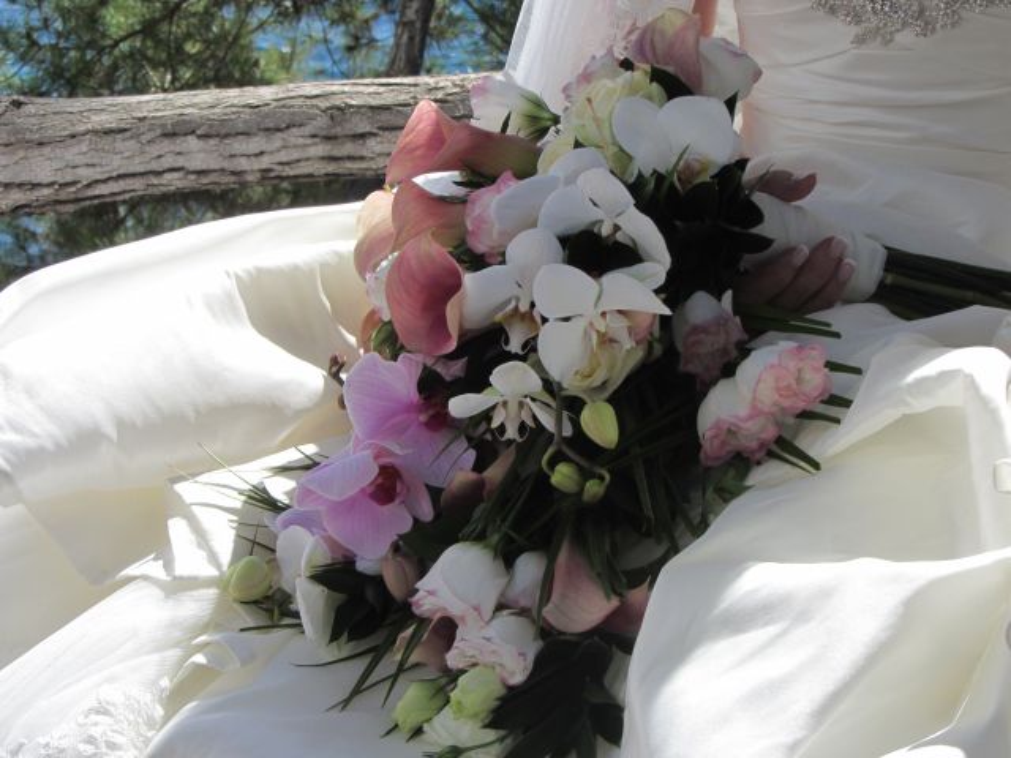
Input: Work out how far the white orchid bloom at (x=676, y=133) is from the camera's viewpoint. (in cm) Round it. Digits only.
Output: 139
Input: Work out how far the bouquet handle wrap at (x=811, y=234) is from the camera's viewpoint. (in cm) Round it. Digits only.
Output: 144
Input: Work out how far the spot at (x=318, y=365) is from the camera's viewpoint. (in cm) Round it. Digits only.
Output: 166
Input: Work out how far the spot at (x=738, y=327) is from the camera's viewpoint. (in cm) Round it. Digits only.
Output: 136
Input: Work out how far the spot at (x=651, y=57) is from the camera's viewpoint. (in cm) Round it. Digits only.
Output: 146
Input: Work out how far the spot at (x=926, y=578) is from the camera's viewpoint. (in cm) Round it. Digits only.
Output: 115
